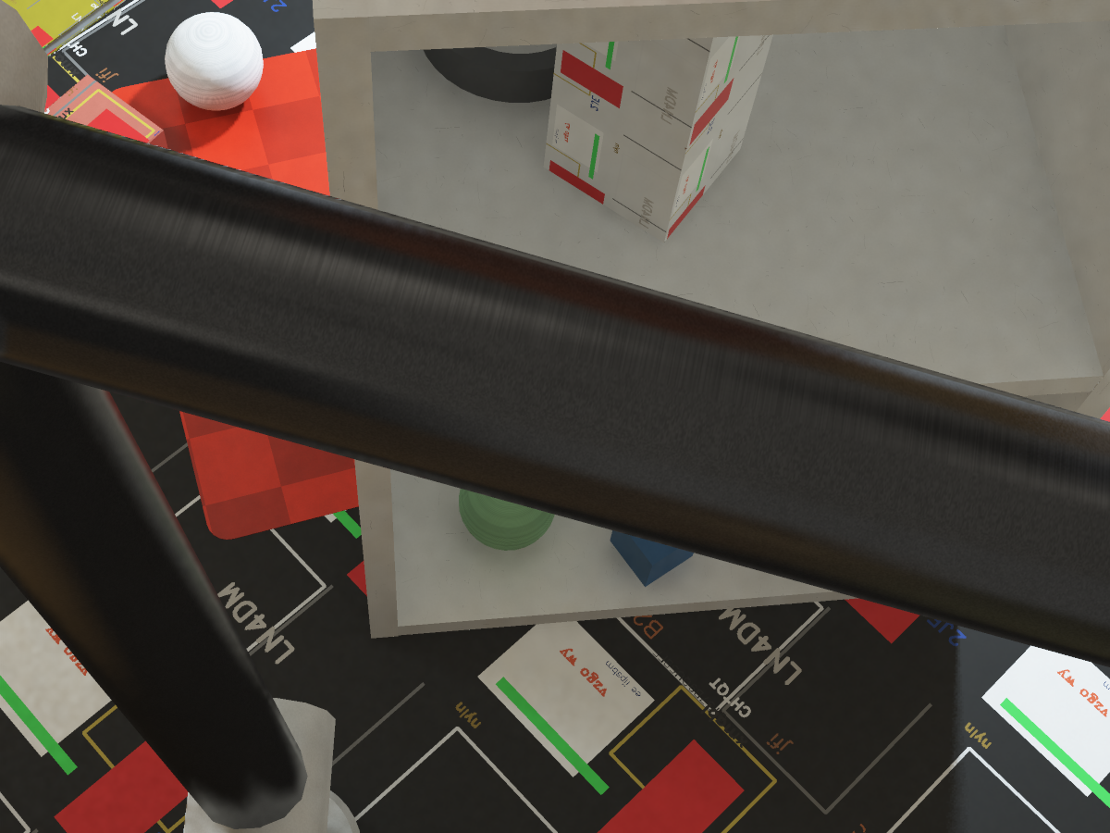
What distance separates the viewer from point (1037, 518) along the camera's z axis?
31.6 cm

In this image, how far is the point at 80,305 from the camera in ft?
0.990

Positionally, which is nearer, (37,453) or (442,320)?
(442,320)

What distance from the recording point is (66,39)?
1.134 meters

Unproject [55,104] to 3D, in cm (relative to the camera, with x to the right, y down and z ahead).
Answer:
(-32.6, -20.4, 108.2)

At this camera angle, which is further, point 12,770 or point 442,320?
point 12,770

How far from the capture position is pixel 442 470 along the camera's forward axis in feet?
1.044

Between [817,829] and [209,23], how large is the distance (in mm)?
628

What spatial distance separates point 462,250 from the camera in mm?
316

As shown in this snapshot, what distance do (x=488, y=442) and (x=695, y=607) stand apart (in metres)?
0.682

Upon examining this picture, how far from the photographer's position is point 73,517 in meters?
0.414

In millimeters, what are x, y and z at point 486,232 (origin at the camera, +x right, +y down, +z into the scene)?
(-32, -84, 758)

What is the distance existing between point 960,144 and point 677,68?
20.4 cm

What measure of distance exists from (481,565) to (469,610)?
0.095 feet

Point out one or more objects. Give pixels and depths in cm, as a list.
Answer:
- ball (214, 61): 106.6 cm

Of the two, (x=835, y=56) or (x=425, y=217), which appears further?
(x=835, y=56)

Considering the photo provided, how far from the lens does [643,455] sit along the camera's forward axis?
1.019ft

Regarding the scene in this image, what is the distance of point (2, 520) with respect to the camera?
404 mm
